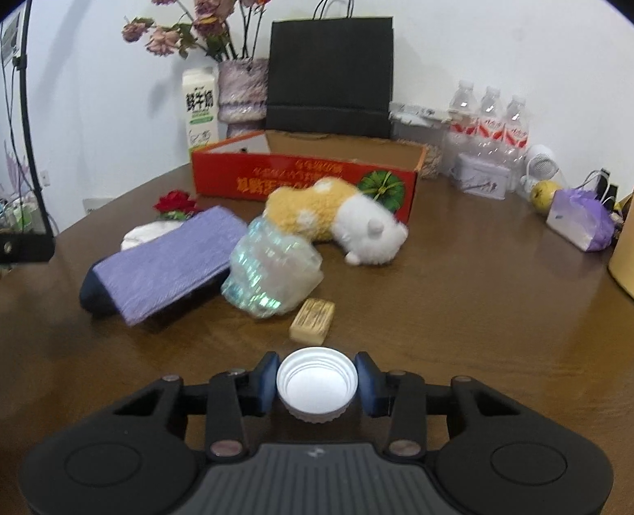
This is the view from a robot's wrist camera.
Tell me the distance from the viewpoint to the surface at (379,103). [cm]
That's 50.9 centimetres.
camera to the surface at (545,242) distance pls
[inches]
Somewhere near 14.1 inches.
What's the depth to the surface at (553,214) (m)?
Its depth is about 0.398 metres.
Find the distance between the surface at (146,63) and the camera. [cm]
68.6 centimetres, roughly.
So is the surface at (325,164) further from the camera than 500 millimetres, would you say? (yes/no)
no
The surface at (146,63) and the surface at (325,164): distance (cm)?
Just about 80.2 centimetres.
